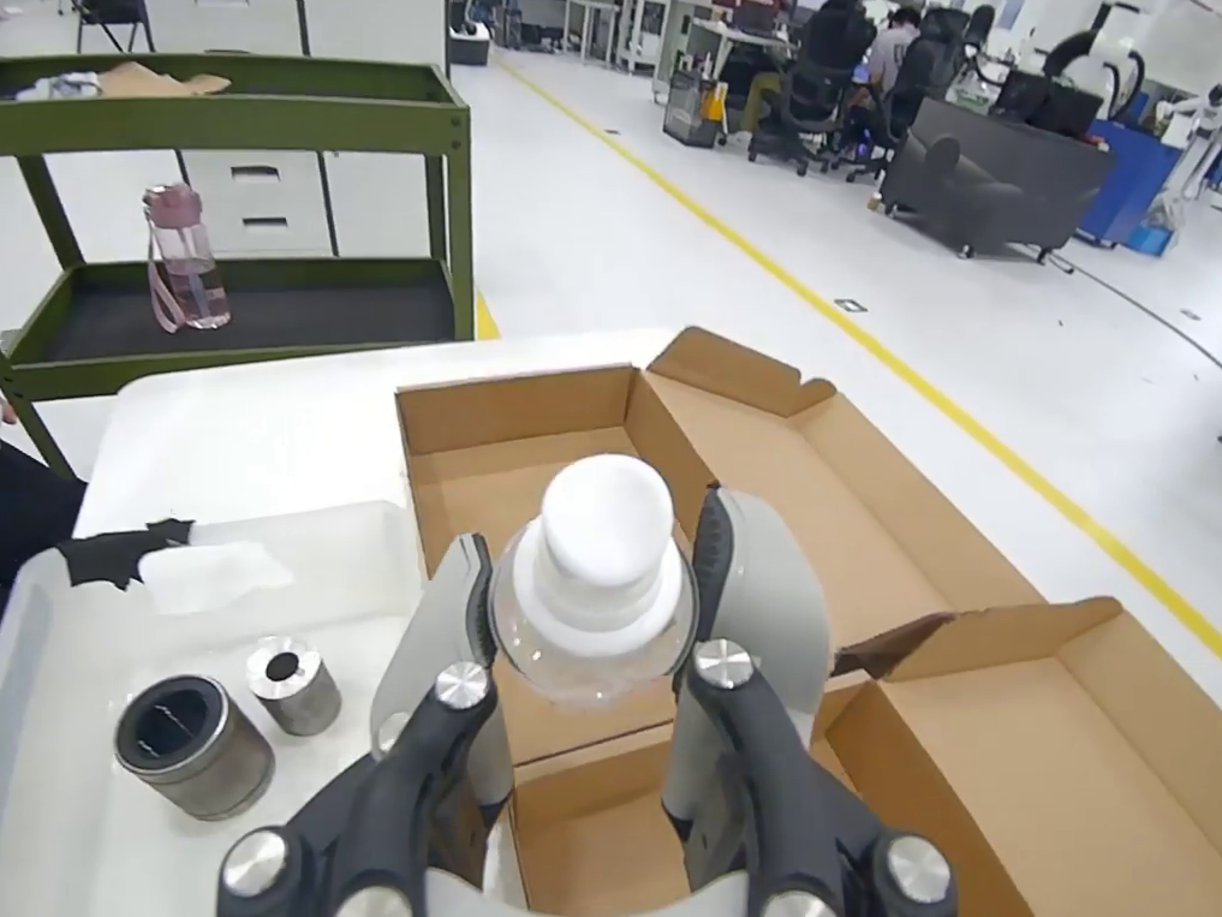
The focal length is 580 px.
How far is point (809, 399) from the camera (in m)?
0.613
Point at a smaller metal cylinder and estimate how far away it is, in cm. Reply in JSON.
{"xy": [292, 684], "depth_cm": 30.4}
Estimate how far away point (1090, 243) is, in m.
3.634
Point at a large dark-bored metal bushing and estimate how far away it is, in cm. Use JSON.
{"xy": [196, 742], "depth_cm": 26.0}
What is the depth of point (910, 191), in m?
3.185
